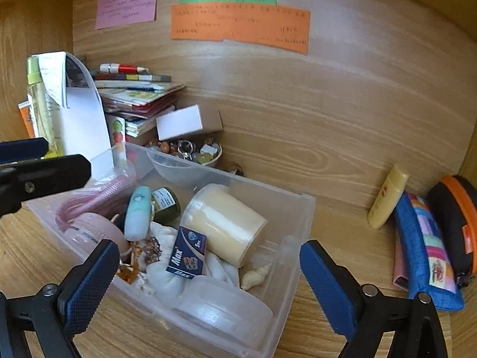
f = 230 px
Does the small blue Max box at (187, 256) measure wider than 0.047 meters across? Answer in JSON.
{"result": false}

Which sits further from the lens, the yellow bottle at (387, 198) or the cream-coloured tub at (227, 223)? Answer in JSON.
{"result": "yellow bottle"}

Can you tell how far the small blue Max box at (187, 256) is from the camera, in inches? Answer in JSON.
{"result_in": 6.4}

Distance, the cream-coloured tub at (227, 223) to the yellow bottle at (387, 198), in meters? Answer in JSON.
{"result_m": 0.238}

